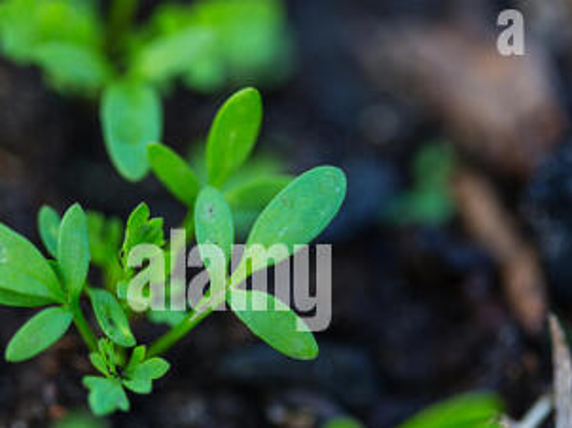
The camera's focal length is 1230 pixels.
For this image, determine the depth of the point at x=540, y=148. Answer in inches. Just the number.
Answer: 6.9
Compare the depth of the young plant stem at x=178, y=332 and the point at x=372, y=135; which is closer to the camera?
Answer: young plant stem at x=178, y=332
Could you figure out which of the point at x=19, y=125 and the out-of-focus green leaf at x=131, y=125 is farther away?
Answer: point at x=19, y=125
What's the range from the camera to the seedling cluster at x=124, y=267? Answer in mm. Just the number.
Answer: 133
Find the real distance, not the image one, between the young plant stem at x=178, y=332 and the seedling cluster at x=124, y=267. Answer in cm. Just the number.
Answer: 0.9
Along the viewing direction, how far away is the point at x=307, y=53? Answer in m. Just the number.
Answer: 0.207
